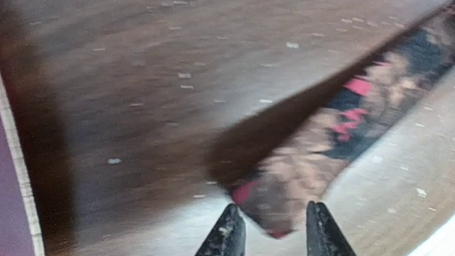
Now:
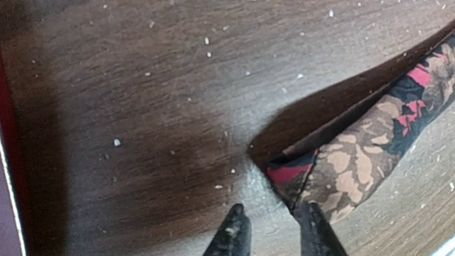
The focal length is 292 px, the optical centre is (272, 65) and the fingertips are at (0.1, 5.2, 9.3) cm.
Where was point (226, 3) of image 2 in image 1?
[199, 42]
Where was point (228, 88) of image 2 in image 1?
[203, 114]
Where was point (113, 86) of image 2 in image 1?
[110, 115]
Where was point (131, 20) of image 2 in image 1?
[121, 60]
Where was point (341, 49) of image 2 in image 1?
[301, 75]
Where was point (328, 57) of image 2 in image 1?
[289, 84]
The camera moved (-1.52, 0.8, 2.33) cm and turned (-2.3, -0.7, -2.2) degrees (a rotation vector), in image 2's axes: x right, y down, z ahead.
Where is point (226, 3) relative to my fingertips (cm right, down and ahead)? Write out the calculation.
In image 1: (199, 42)
Lens distortion: small
Without the rotation = (199, 42) rotated by (2.3, 0.7, 2.2) degrees = (204, 28)
Disparity in y = 28 - 3 = 25 px
Pixels from centre = 28 - 65 = -37 px
Depth = (focal length · move down - pixels from centre · move ahead) / disparity = (292 · 0.8 - (-37) · 2.33) / 25 = (233.6 - (-86.21)) / 25 = 319.81 / 25 = 12.8 cm
Right of the camera = (x - centre x) · depth / focal length = (226 - 272) · 12.8 / 292 = -2.0 cm
Down from the camera = (y - centre y) · depth / focal length = (3 - 65) · 12.8 / 292 = -2.7 cm
Offset = (right, down, depth) - fingertips = (-2.0, -2.7, 12.8) - (0.1, 5.2, 9.3) = (-2.1, -7.9, 3.5) cm
Between the fingers? no
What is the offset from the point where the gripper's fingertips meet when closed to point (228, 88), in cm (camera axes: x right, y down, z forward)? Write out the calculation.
In image 1: (203, 114)
Lens distortion: too large to triangulate
Depth ≈ 12.4 cm
Right of the camera = (x - centre x) · depth / focal length = (228 - 272) · 12.4 / 292 = -1.9 cm
Down from the camera = (y - centre y) · depth / focal length = (88 - 65) · 12.4 / 292 = 1.0 cm
Offset = (right, down, depth) - fingertips = (-1.9, 1.0, 12.4) - (0.1, 5.2, 9.3) = (-2.0, -4.2, 3.1) cm
Between the fingers? no
